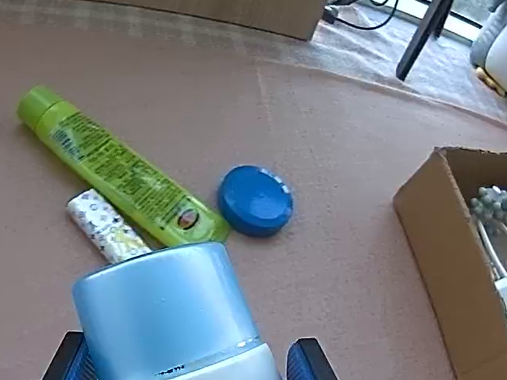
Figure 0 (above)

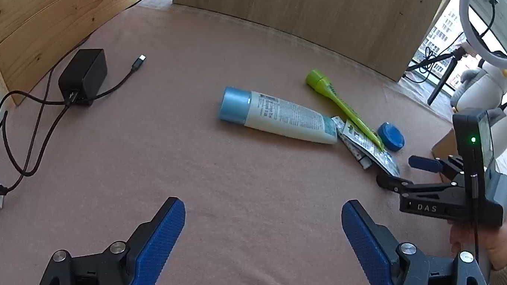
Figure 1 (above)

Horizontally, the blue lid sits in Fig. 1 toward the right.
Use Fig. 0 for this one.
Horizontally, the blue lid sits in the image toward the left.
